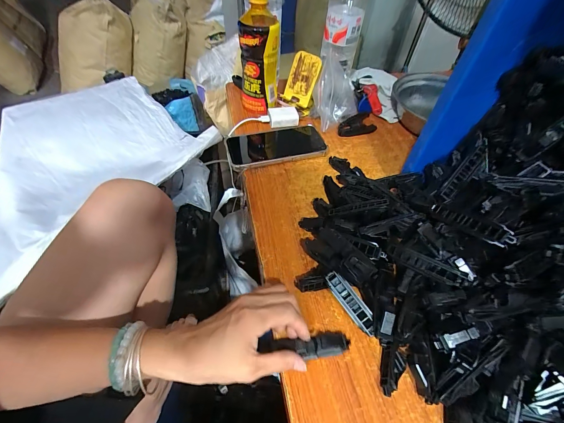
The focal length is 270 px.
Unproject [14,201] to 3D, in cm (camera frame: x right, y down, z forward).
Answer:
(-56.7, -2.1, 57.1)

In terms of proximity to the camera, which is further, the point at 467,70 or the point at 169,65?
the point at 169,65

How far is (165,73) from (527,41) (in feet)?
4.160

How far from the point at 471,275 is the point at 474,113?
20.4 centimetres

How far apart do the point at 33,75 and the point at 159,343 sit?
2.204 metres

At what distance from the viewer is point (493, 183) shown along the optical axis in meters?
0.280

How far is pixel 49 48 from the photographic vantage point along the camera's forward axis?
6.086 feet

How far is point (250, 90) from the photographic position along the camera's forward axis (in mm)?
504

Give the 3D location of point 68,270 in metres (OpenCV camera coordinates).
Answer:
(-0.236, 0.065, 0.297)

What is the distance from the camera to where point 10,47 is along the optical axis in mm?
1574

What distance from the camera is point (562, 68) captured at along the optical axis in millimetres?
279

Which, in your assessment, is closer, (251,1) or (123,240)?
(123,240)

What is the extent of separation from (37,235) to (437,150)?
2.448ft

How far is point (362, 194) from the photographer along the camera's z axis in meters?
0.366

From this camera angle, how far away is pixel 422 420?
23.8 centimetres

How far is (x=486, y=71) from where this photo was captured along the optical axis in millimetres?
287

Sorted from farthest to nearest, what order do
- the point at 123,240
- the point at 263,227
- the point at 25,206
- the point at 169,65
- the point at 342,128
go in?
the point at 169,65 > the point at 25,206 > the point at 342,128 > the point at 263,227 > the point at 123,240

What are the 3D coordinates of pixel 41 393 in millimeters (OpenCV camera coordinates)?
(-219, 166, 245)

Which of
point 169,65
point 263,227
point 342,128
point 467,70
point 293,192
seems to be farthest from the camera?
point 169,65

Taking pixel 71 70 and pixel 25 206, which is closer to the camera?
pixel 25 206

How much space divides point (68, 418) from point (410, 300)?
411 millimetres

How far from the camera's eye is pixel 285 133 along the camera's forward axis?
0.614 meters

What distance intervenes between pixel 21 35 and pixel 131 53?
47.77 inches
